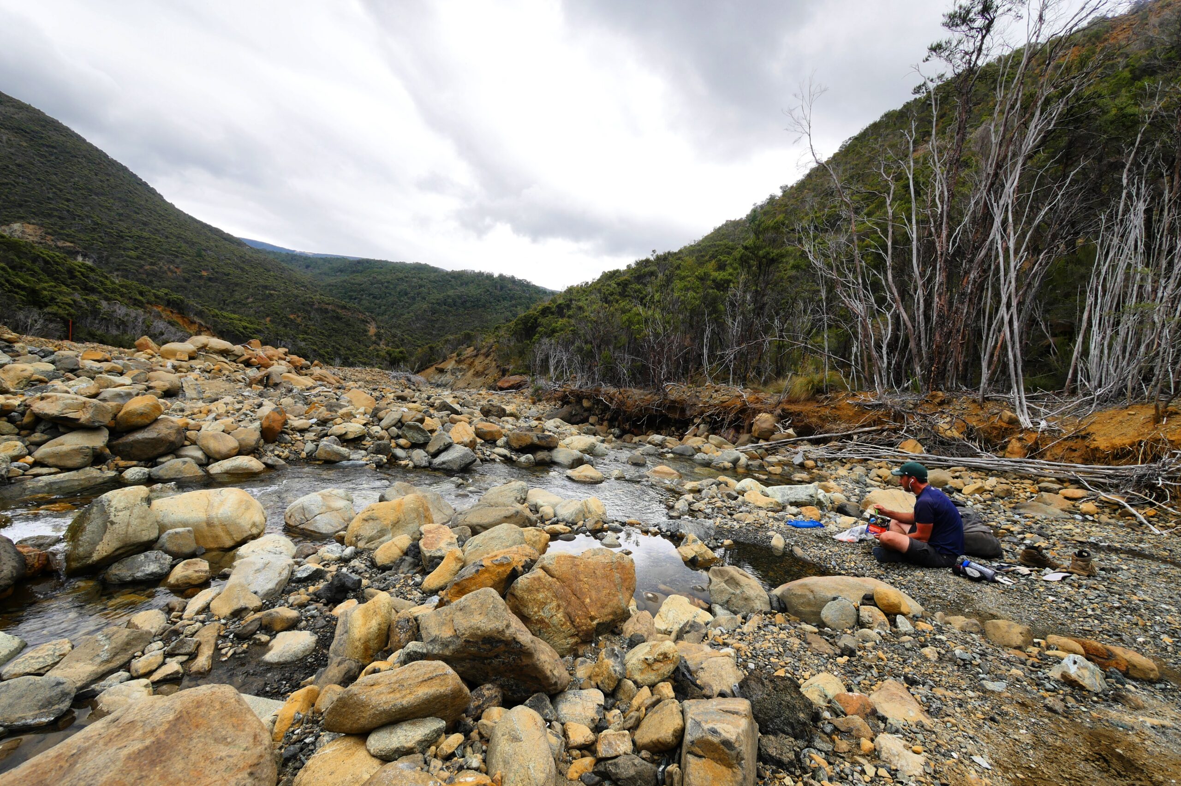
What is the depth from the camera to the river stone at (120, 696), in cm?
259.2
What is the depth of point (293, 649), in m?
3.139
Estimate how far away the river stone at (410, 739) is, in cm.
209.0
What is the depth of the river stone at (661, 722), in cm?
220.9
